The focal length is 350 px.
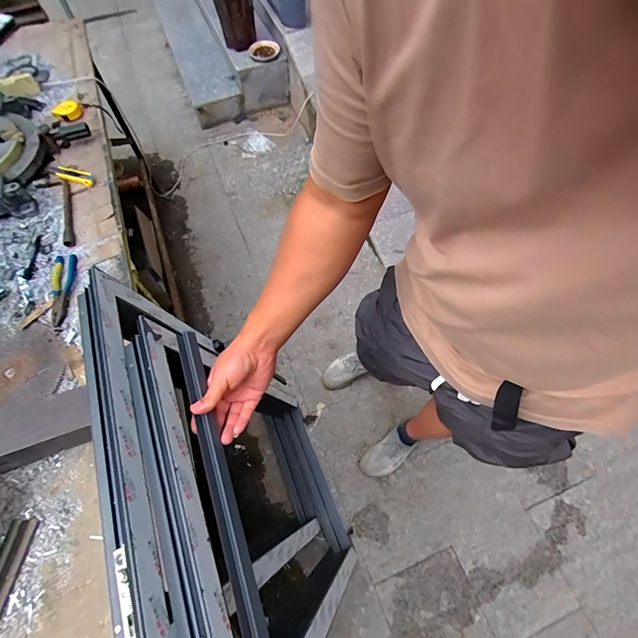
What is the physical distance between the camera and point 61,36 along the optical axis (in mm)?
1409

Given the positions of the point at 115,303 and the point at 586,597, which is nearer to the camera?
the point at 115,303

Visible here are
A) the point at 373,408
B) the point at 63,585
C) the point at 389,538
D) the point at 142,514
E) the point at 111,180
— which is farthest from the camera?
the point at 373,408

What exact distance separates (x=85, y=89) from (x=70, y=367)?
1183 mm

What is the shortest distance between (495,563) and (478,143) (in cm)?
138.1

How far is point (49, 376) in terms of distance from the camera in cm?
75.2

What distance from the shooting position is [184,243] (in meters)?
1.781

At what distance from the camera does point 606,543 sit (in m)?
1.171

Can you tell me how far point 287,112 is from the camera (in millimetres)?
2250

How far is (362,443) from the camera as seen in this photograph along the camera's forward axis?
1.324 m

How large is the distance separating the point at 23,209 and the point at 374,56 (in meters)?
1.131

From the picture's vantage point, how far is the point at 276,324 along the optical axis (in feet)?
1.687

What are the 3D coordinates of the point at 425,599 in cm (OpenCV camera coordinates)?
(34.1, 89.3, 110.7)

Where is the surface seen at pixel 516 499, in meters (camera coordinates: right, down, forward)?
(0.699, 0.637, 1.227)

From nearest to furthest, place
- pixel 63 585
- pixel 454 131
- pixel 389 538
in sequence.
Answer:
1. pixel 454 131
2. pixel 63 585
3. pixel 389 538

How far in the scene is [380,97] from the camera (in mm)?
259

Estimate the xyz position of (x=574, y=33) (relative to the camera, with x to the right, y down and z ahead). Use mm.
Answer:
(126, -140, 171)

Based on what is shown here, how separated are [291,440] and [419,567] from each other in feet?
1.944

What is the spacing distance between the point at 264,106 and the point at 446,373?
2.321m

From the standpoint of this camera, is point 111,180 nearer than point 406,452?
Yes

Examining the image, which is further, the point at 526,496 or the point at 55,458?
the point at 526,496

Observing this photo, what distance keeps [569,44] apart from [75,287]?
99.6cm

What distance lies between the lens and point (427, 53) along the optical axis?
0.219m
